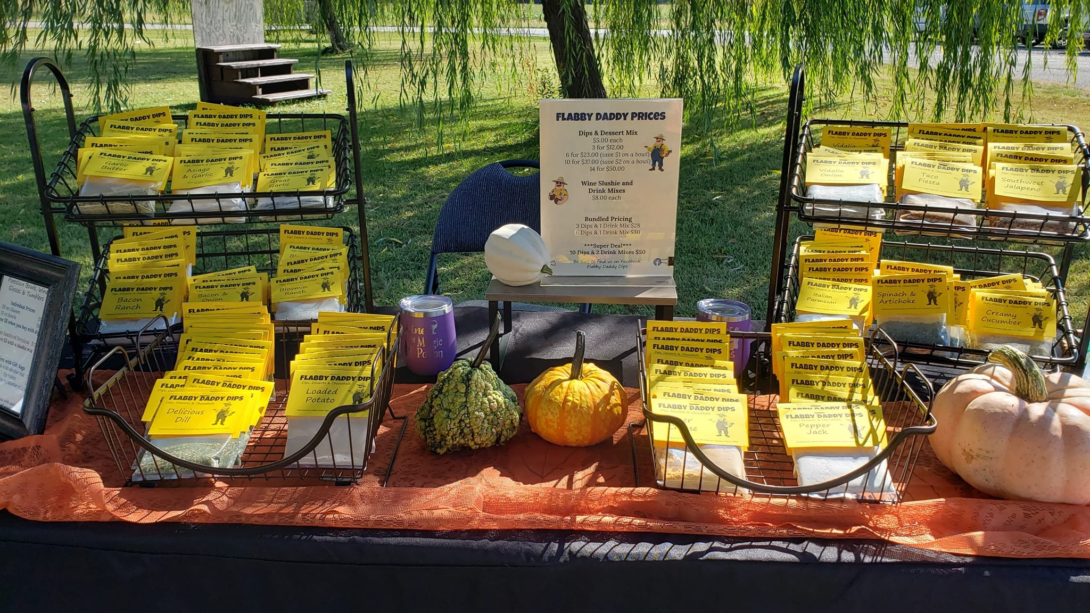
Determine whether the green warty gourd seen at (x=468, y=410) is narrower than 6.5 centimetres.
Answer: No.
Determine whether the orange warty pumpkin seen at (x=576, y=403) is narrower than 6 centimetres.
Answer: No.
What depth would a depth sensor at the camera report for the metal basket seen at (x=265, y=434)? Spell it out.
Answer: One hundred forty centimetres.
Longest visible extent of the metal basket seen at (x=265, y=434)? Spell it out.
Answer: Forty-six centimetres.
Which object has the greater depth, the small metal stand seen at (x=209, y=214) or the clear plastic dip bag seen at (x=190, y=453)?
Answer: The small metal stand.
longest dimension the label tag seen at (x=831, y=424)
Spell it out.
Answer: Fourteen centimetres.
